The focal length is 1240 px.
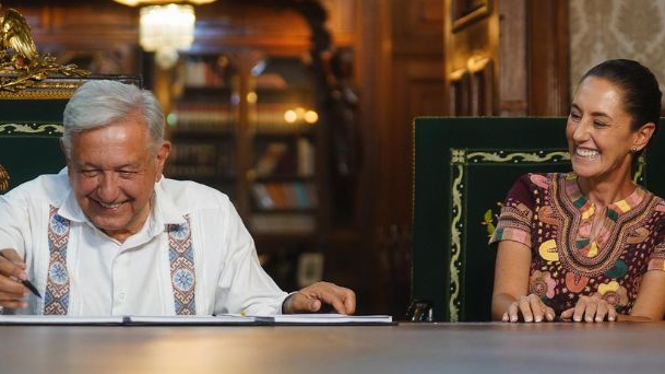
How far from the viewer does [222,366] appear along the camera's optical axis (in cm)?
125

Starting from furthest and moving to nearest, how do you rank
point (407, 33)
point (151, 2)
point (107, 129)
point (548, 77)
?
1. point (407, 33)
2. point (151, 2)
3. point (548, 77)
4. point (107, 129)

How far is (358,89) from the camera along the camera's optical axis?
24.7ft

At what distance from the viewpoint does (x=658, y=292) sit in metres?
2.65

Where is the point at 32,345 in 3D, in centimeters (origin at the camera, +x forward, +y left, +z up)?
(149, 36, -19)

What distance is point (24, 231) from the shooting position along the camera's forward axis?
2426 millimetres

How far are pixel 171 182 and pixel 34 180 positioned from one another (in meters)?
0.29

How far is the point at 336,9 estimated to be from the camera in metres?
7.58

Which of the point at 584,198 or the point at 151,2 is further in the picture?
the point at 151,2

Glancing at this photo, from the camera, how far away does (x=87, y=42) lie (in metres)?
7.59

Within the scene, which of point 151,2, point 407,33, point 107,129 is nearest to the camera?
point 107,129

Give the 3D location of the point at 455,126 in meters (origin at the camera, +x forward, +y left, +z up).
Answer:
(3.19, -0.32, 0.16)

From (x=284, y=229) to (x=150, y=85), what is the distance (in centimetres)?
123

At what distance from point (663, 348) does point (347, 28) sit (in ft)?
20.2

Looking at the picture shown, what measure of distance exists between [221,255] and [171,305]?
0.16 metres

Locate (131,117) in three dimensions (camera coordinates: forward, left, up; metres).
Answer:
(2.37, 0.39, 0.13)

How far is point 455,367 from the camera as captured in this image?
4.16 feet

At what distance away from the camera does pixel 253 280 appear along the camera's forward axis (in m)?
2.54

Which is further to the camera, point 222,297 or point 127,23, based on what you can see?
point 127,23

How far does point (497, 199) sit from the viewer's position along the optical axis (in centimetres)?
316

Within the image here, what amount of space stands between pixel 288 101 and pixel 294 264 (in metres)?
1.07

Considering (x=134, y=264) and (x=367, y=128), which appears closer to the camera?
(x=134, y=264)

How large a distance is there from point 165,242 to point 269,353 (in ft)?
3.70
